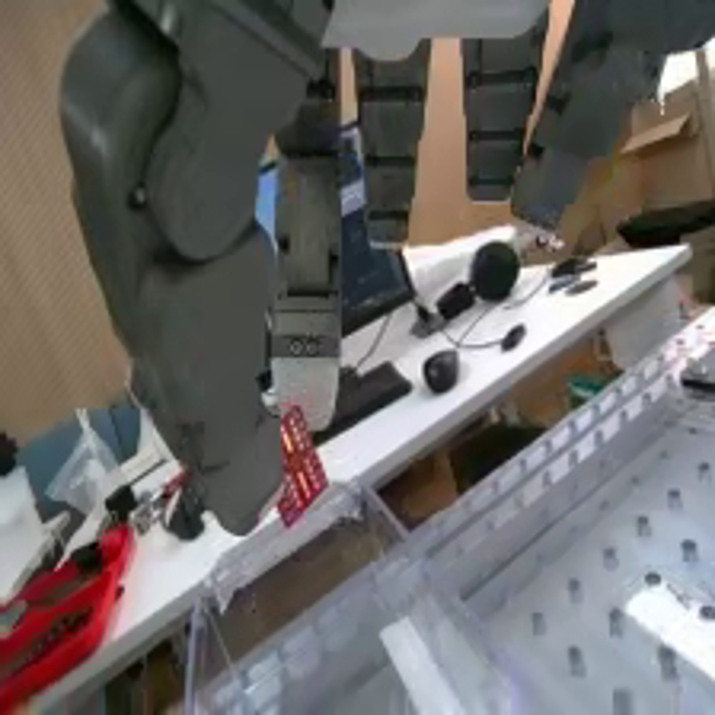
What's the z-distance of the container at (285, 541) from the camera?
0.266 m.
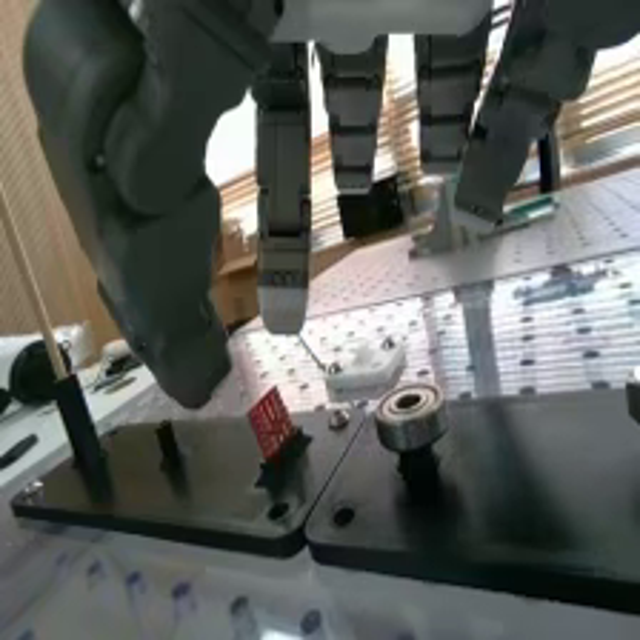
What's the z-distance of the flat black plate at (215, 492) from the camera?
0.159 m.
